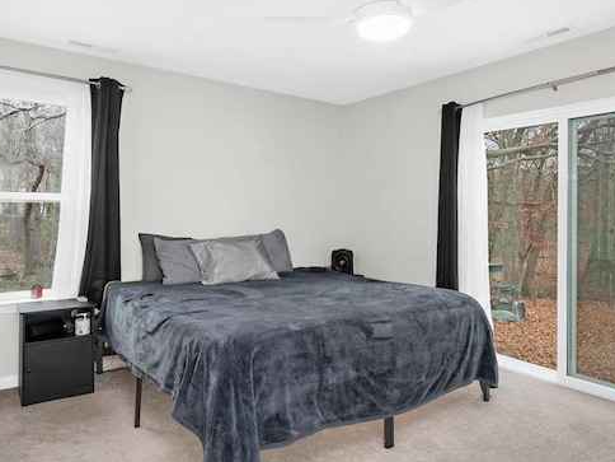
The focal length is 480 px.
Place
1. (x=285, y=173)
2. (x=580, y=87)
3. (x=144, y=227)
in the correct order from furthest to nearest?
1. (x=285, y=173)
2. (x=144, y=227)
3. (x=580, y=87)

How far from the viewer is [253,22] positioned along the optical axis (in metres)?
3.19

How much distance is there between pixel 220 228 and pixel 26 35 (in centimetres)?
219

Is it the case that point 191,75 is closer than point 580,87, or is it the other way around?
point 580,87

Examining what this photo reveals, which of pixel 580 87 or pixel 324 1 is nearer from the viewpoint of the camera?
pixel 324 1

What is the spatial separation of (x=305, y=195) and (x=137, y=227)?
1.87m

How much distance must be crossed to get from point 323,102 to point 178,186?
199cm

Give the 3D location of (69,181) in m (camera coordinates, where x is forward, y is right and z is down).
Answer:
(3.72, -1.86, -0.39)

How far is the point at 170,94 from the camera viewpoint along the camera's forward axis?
4290 millimetres

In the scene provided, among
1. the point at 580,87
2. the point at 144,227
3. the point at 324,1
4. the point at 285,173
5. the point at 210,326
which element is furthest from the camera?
the point at 285,173

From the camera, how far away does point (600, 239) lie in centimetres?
349

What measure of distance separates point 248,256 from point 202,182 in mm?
956

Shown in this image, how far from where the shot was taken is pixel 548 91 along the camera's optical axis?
3.64 metres

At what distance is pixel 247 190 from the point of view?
480cm

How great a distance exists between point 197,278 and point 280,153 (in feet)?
5.91

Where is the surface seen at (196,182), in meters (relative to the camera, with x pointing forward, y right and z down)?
(4.46, -1.04, -0.45)

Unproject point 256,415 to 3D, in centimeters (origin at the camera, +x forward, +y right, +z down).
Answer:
(210, -22, 80)

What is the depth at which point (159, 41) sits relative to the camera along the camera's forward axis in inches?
140

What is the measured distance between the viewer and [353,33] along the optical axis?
338cm

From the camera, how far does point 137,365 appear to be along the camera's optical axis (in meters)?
2.82

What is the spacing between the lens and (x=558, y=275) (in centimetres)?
369

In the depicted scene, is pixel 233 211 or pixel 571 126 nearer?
pixel 571 126

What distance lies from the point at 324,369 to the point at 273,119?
10.6 ft
